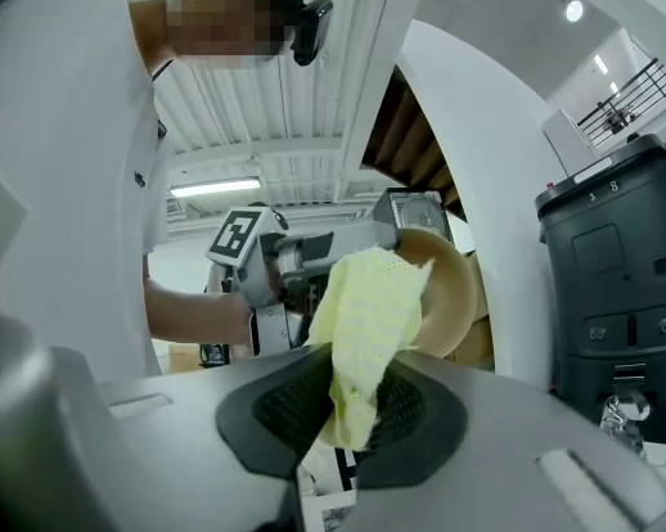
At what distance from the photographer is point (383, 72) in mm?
1021

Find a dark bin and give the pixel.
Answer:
(621,284)

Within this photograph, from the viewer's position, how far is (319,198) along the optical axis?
11.397 feet

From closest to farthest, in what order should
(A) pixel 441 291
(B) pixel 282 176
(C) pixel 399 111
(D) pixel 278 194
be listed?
1. (A) pixel 441 291
2. (C) pixel 399 111
3. (B) pixel 282 176
4. (D) pixel 278 194

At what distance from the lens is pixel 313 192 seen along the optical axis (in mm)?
3223

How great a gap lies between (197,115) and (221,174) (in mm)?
1001

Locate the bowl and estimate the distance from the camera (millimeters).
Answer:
[454,297], 164 millimeters

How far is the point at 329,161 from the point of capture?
96.65 inches

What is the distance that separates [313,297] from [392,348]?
0.139m

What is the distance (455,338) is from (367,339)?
114 millimetres

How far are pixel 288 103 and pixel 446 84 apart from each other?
143.6cm

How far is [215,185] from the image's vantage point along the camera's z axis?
6.997 ft

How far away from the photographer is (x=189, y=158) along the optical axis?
1.900 meters

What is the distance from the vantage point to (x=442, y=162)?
1833 millimetres

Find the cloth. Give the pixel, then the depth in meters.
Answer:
(364, 336), 0.095 meters

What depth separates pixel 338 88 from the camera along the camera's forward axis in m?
1.369

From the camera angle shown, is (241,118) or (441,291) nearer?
(441,291)

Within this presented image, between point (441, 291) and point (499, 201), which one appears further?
point (499, 201)

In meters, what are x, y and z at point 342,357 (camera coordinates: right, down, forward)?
(0.004, 0.048, 0.096)

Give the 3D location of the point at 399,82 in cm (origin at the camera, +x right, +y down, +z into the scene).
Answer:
(56.1, -161.2, 121.6)
